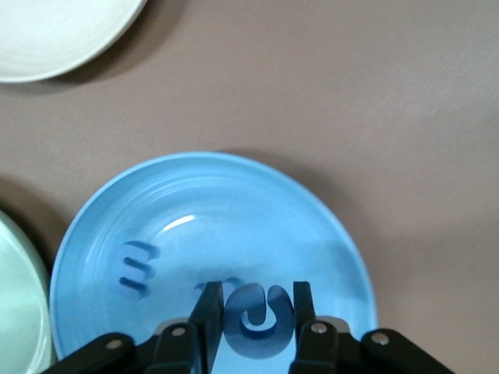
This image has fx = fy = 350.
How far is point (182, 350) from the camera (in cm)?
10.4
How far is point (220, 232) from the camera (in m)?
0.209
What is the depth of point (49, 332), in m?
0.213
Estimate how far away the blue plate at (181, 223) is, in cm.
19.8
